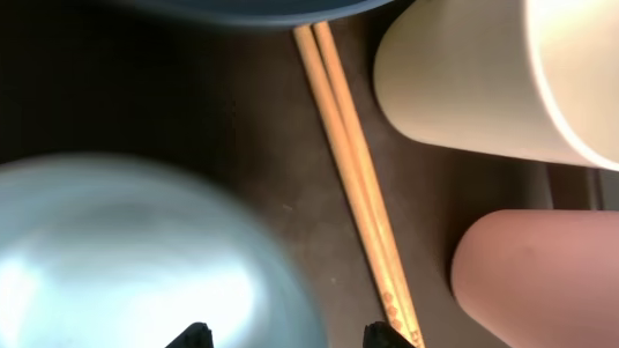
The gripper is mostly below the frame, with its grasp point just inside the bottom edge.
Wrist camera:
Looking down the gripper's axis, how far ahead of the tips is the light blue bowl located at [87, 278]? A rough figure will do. 4 cm
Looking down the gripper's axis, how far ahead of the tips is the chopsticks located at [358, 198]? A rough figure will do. 7 cm
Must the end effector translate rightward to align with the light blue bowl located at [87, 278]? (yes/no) no
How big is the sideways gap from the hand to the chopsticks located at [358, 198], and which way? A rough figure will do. 3 cm right
